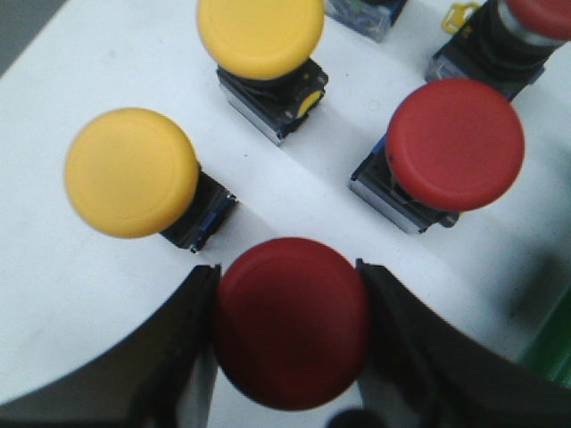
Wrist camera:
**From the camera's view, to reach the yellow round-capped button near (131, 164), which way must the red button near (290, 325) travel horizontally?
A: right
B: left**
B

**Does the width of the red button near (290, 325) fall short of 1 inch?
A: No
B: Yes**
A

**with the yellow round-capped button near (131, 164) as reference, is the red button near (290, 325) up or down in the image
A: down
B: up**
A

**Quick one: the yellow round-capped button near (131, 164) wider than 0.8 inches?
A: No
B: Yes**
B

